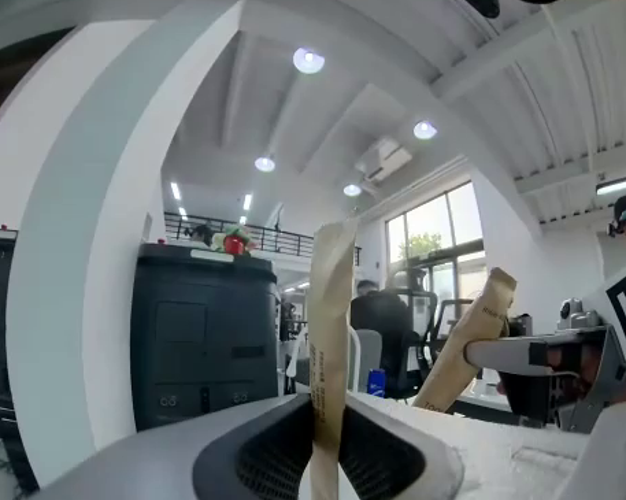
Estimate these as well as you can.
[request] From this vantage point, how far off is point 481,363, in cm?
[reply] 13.7
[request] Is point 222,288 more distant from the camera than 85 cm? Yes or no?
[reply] No.
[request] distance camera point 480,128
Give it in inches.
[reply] 60.2
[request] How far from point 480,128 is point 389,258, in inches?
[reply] 221.1
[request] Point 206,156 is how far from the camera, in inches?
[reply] 222.7
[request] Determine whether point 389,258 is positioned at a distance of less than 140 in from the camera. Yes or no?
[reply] No.
